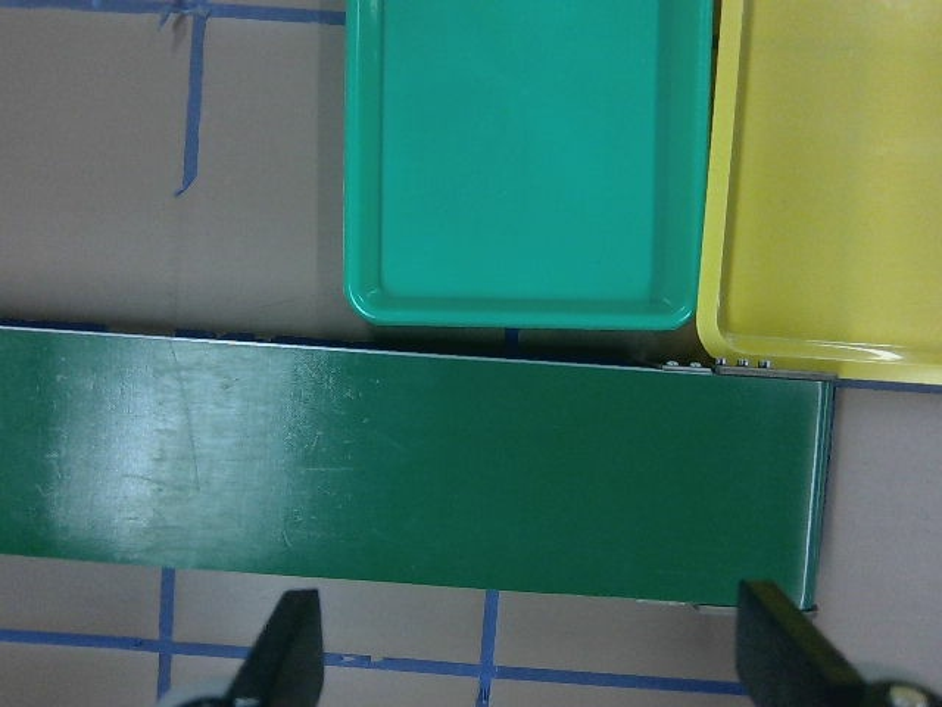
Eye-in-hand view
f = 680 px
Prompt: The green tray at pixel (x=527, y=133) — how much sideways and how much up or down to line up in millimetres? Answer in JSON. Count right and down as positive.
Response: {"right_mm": 26, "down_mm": -179}

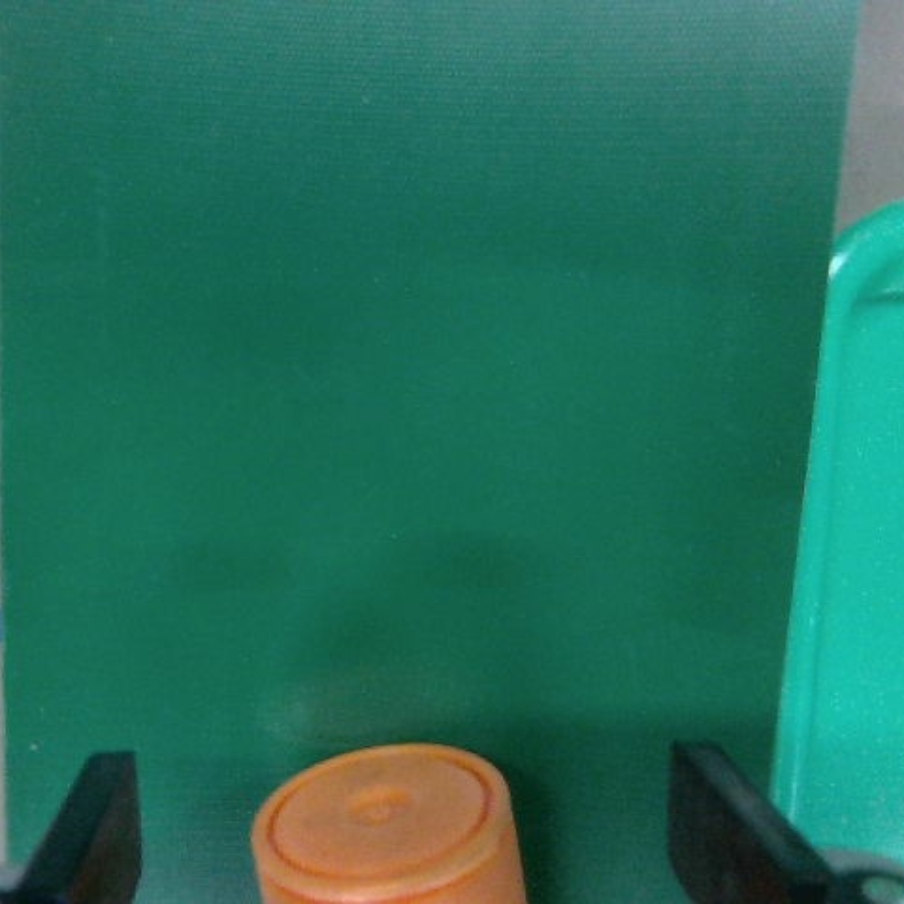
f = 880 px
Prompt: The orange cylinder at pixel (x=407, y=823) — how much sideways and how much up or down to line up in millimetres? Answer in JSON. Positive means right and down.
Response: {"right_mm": 1, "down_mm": 7}

